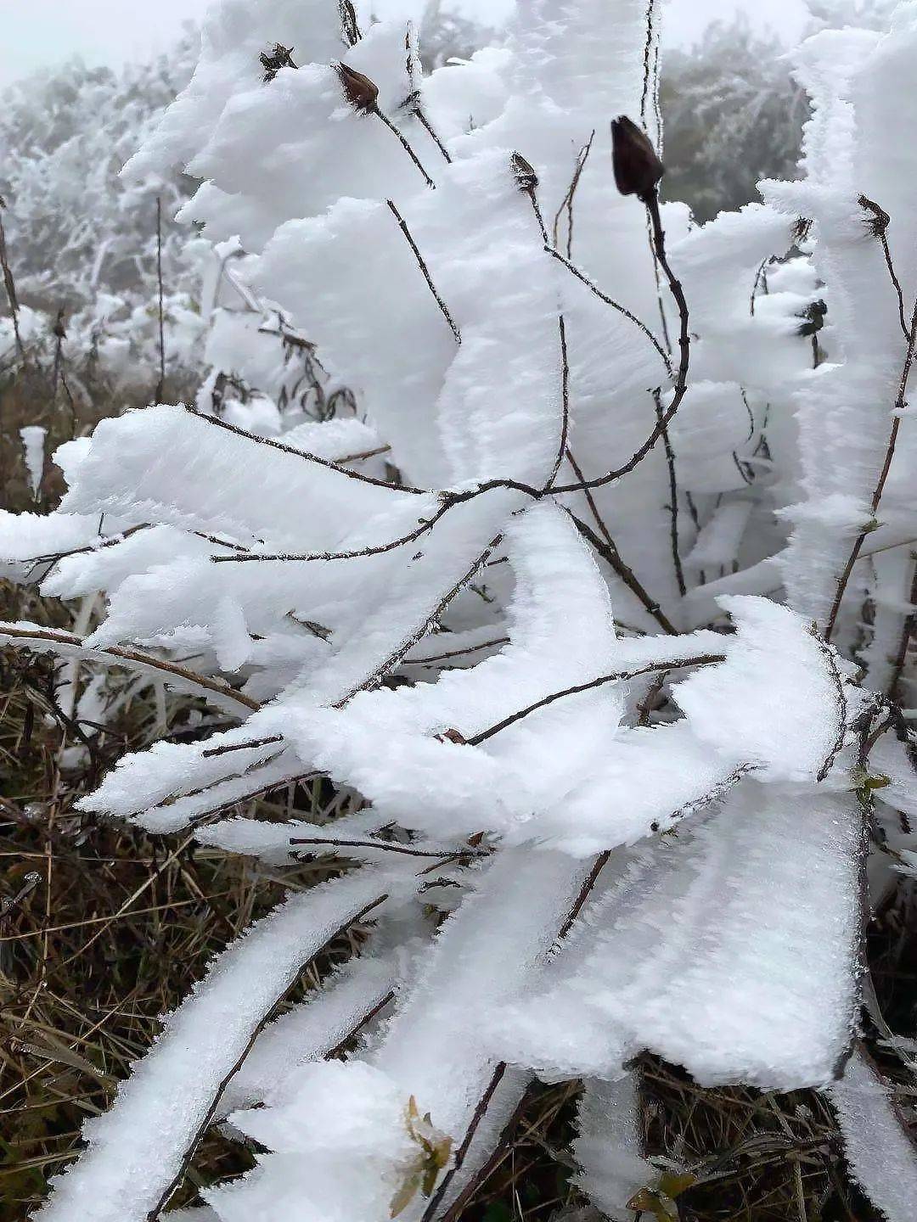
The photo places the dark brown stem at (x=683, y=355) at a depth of 28.5 cm.
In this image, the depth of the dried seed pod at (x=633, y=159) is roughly 25.2 cm.
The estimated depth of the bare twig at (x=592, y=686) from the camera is 26.9 cm.
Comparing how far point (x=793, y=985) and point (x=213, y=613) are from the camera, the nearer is point (x=793, y=985).
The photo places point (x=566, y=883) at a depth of 28.7 cm.
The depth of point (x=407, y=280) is 34.1 cm.
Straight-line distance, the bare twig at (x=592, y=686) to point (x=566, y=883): 5.6 cm.
